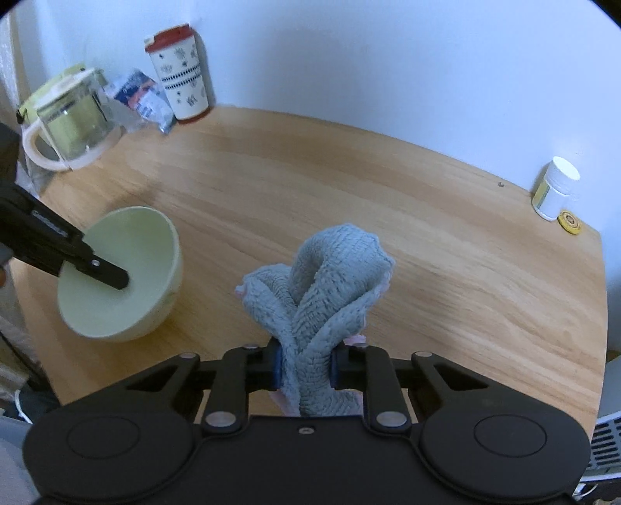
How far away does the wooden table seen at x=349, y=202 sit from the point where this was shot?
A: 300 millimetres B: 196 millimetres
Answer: A
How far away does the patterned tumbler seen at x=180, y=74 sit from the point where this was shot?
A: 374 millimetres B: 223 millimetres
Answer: A
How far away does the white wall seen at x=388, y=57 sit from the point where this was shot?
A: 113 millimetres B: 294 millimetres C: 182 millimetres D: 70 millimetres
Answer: B
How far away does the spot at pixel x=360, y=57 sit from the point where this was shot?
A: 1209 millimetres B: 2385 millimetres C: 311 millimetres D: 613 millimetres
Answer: C
